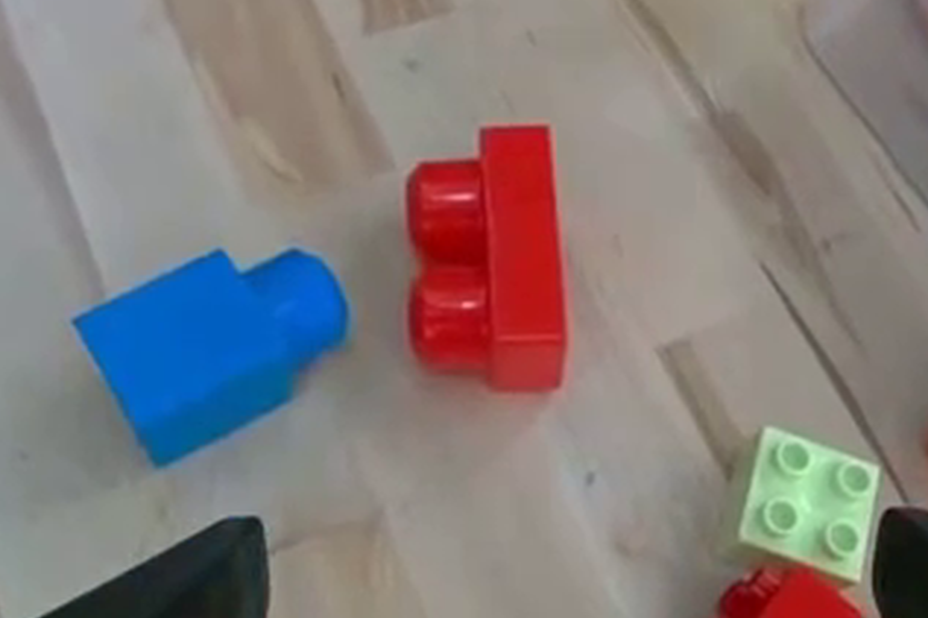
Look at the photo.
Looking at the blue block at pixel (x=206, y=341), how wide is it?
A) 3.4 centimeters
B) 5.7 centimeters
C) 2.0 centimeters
B) 5.7 centimeters
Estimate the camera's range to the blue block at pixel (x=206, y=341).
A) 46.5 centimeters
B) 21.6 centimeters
B) 21.6 centimeters
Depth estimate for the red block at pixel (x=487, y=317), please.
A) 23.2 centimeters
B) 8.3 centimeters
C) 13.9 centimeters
A) 23.2 centimeters
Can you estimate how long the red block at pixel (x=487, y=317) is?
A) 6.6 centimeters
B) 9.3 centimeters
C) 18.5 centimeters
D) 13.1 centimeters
A) 6.6 centimeters
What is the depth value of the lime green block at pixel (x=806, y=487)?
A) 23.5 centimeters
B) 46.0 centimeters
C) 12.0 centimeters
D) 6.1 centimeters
A) 23.5 centimeters
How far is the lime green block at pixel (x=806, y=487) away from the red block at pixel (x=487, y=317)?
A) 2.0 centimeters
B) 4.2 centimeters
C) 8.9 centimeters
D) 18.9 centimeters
C) 8.9 centimeters
